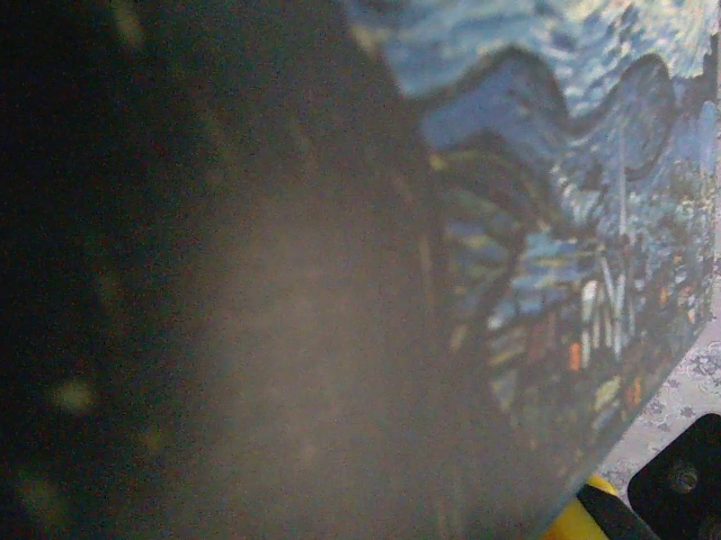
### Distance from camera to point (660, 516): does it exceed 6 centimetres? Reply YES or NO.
YES

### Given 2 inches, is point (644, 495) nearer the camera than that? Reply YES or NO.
NO

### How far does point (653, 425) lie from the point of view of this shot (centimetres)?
53.9 centimetres

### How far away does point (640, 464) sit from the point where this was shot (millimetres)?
545 millimetres

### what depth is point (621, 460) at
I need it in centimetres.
55.9 centimetres

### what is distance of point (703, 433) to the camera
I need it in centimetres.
12.9 centimetres

